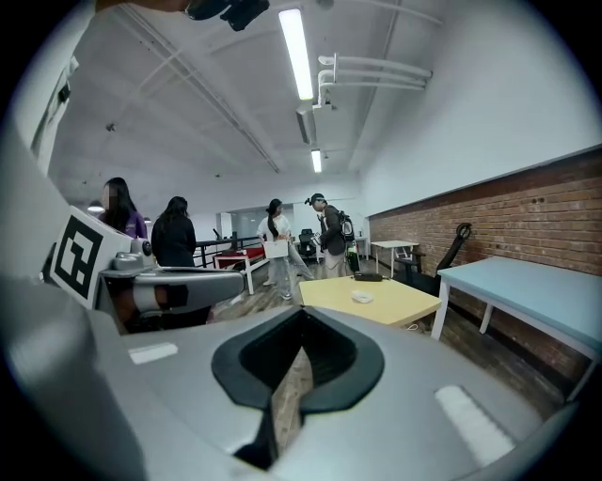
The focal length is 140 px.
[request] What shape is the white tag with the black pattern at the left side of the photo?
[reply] The tag is roughly square.
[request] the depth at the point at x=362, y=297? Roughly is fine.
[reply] 0.6 meters
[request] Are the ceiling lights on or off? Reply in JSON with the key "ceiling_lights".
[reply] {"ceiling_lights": "on"}
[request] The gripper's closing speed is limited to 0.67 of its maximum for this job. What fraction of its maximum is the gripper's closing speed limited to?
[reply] 0.67 of maximum
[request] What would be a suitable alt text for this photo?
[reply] A wide-angle gripper view of a room with several people standing near tables and a brick wall.
